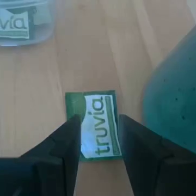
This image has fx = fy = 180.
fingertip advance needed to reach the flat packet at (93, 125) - 0.02 metres.
